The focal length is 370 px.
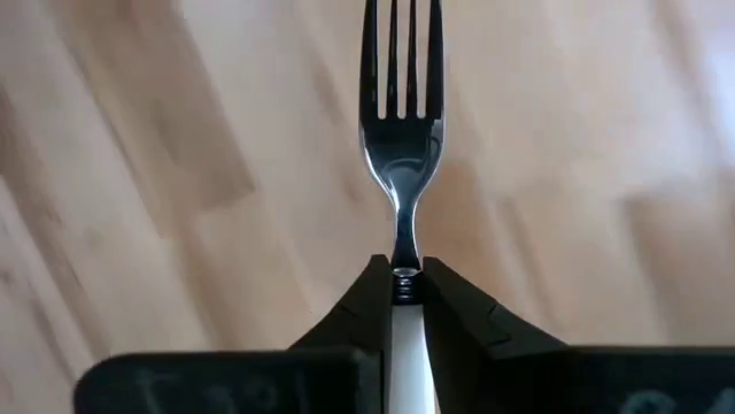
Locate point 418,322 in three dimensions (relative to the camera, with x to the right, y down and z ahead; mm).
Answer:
(11, 29, 93)

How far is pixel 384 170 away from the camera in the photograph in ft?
0.33

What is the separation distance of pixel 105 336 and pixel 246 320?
2.17 inches

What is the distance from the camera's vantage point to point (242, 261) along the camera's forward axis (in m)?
0.15

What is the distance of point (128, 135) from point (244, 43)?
5.6 centimetres

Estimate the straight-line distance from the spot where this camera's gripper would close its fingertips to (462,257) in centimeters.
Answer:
4.9

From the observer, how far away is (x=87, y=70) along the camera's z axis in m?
0.14

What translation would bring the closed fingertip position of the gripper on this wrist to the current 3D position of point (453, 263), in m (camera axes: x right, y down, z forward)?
(0.022, 0.004, 0.042)

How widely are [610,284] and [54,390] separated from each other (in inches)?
8.99

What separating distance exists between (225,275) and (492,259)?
4.20 inches

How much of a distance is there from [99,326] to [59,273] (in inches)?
1.00

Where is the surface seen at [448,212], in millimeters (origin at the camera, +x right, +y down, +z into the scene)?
(30, 2, 149)

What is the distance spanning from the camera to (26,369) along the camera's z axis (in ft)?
0.47

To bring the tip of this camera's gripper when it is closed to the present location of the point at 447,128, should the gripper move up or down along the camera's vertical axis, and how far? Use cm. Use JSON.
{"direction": "up", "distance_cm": 5.0}

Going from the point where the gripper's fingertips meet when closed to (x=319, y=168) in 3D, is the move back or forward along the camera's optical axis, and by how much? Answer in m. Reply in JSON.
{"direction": "forward", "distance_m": 0.036}

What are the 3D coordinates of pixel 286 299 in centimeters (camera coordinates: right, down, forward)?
(-3.5, 3.6, 14.8)

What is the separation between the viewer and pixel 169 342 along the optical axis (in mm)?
146

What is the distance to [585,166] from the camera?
15.1 cm

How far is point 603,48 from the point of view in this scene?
0.15 metres

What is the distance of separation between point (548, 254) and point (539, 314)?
2.5 centimetres

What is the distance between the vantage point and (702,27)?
0.494ft

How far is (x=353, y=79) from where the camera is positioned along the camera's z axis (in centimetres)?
14.4
